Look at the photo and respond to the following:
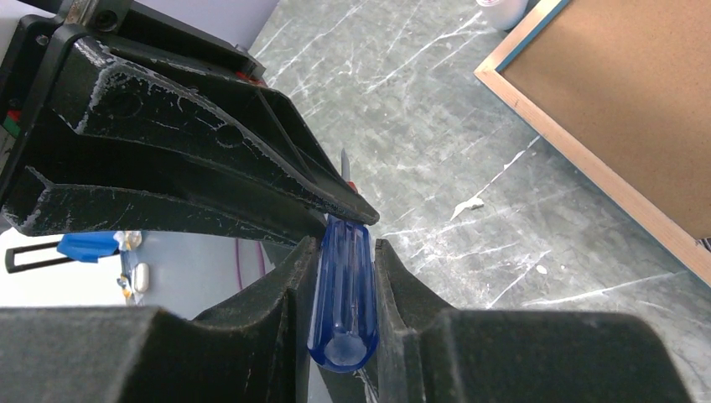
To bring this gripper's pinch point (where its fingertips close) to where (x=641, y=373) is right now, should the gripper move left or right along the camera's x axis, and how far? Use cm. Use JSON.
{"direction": "right", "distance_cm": 2.9}

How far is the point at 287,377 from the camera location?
0.234 ft

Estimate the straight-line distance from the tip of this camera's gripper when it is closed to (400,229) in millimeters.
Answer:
236

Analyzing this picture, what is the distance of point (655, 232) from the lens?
23.4 centimetres

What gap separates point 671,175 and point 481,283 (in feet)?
0.511

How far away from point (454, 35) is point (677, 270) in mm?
284

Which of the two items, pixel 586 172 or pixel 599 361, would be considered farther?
pixel 586 172

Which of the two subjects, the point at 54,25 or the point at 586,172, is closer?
the point at 54,25

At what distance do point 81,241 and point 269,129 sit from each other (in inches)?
36.25

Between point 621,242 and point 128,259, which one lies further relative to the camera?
point 128,259

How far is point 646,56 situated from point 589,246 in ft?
0.473

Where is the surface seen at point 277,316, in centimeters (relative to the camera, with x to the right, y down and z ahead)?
(-1.7, 2.3, 7.2)

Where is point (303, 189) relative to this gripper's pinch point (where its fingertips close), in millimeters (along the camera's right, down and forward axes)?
(-17, -23, -5)

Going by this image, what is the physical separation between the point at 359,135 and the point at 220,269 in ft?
1.053

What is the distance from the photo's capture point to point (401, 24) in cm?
43.0

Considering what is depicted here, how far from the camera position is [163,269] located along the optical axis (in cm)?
70.7

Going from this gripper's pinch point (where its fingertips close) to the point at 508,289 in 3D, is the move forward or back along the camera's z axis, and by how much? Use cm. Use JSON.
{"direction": "forward", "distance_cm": 15.3}

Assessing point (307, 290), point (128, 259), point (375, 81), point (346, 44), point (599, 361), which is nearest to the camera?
point (599, 361)

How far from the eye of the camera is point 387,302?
3.18 inches

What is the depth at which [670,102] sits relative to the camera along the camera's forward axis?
248 mm

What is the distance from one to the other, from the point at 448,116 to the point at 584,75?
0.400 ft

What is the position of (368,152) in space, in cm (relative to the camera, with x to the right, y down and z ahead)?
(0.8, -5.6, 42.9)

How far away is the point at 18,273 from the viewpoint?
1.658 meters

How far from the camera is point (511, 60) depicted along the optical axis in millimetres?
325

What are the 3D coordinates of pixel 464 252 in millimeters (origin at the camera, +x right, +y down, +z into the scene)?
(94, 48, 332)

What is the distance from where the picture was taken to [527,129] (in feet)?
1.036

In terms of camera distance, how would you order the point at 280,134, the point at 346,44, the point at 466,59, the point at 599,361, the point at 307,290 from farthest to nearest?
1. the point at 346,44
2. the point at 466,59
3. the point at 280,134
4. the point at 307,290
5. the point at 599,361
